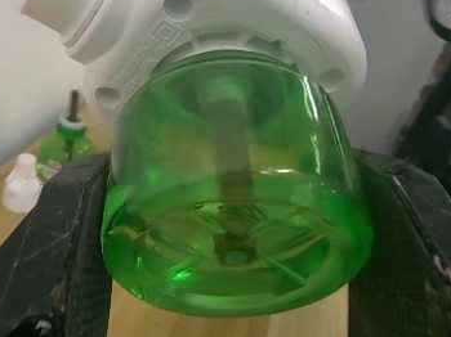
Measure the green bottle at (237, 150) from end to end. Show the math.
Actual span ≈ 4.4 cm
Endpoints: (237, 52), (237, 315)
Span in the image = 315 - 52 = 263 px
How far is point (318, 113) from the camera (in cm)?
8.2
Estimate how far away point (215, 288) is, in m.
0.08
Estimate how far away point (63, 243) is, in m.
0.07
